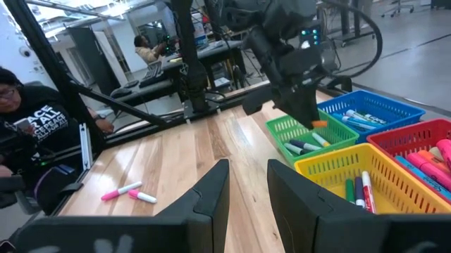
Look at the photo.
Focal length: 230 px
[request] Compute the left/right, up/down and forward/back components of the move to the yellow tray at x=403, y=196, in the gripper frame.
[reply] In the end effector's own frame, reaching the yellow tray at x=403, y=196 takes a move of 20.0 cm to the right, 11.6 cm down and 12.7 cm forward.
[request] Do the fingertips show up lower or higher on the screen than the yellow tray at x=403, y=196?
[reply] In the 2D image, the fingertips appear higher than the yellow tray at x=403, y=196.
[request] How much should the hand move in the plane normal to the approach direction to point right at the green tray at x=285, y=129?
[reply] Aligning the claw with the green tray at x=285, y=129 in the gripper's frame takes 11.4 cm to the right and 11.8 cm down.
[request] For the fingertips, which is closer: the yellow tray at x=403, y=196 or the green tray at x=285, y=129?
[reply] Relative to the fingertips, the closer of the yellow tray at x=403, y=196 and the green tray at x=285, y=129 is the yellow tray.
